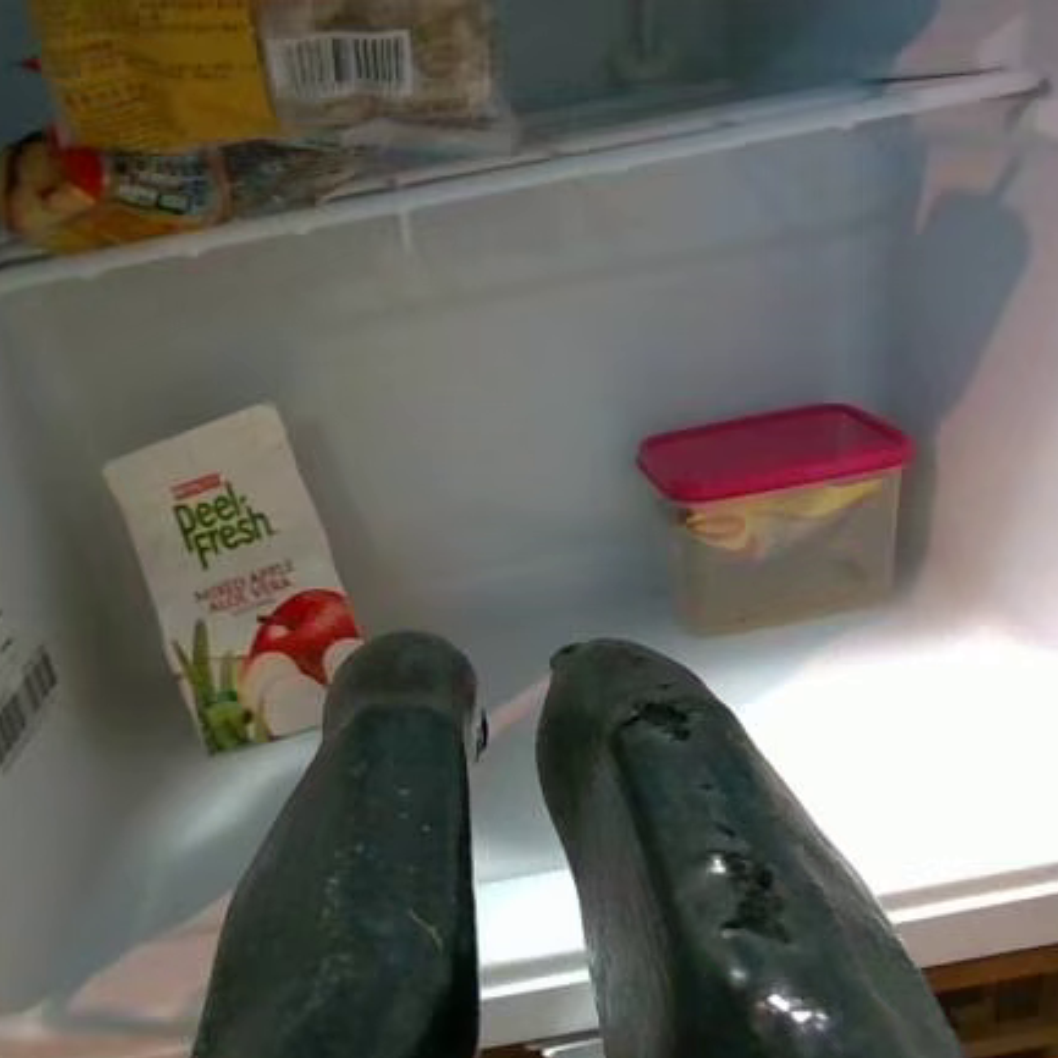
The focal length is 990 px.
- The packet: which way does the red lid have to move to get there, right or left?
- Left.
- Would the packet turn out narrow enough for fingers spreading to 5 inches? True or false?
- True.
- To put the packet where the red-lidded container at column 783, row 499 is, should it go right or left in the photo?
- Right.
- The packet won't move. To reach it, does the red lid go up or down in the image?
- Down.
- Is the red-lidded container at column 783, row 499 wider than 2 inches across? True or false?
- True.
